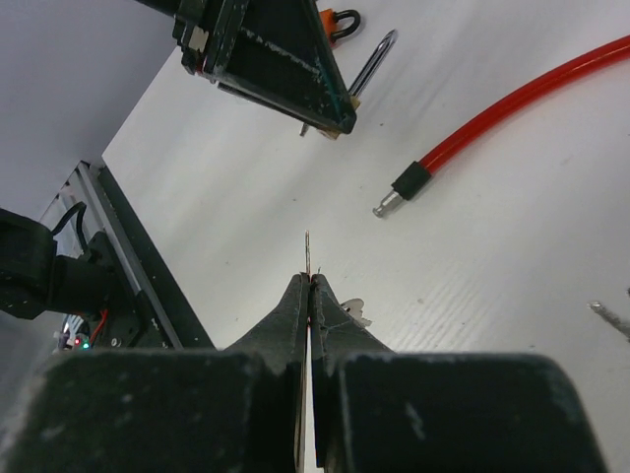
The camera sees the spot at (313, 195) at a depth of 13 in.
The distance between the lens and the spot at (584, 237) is 9 in.
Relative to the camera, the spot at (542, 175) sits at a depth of 9 in.
